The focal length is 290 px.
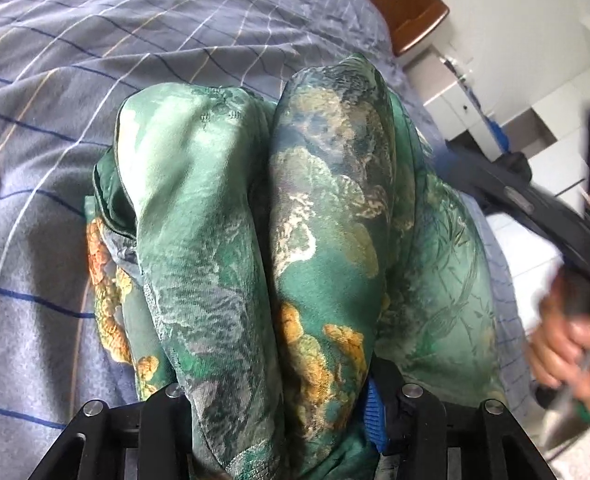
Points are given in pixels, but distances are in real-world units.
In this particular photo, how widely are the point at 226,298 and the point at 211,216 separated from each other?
0.022 m

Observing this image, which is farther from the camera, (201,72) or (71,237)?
(201,72)

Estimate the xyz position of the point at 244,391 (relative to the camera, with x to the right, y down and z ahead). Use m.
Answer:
(-0.013, 0.038, 0.063)

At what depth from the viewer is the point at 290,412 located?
2.81 inches

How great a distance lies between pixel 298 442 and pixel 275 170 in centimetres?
8.4

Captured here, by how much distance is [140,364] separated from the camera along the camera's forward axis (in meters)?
0.083

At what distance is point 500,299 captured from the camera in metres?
0.546

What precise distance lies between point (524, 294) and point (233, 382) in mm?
2429

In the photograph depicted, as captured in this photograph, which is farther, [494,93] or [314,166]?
[494,93]

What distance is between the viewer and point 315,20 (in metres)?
0.720

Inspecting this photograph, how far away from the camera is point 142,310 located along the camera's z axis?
0.301ft

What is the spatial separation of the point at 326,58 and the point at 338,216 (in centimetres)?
56.2

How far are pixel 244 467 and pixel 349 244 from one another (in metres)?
0.068

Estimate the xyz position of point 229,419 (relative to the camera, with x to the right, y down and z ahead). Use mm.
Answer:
(-16, 44, 60)

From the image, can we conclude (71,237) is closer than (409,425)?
No

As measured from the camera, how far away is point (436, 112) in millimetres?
1517

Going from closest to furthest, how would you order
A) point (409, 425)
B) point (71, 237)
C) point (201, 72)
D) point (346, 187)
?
point (409, 425) < point (346, 187) < point (71, 237) < point (201, 72)

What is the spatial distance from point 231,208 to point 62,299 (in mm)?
90

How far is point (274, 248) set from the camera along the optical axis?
0.082 meters

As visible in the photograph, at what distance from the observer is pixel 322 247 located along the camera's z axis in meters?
0.078

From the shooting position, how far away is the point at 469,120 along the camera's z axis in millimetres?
1540

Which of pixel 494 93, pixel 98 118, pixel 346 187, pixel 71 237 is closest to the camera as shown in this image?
pixel 346 187

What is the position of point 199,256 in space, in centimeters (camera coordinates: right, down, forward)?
(-2.4, 0.4, 7.0)
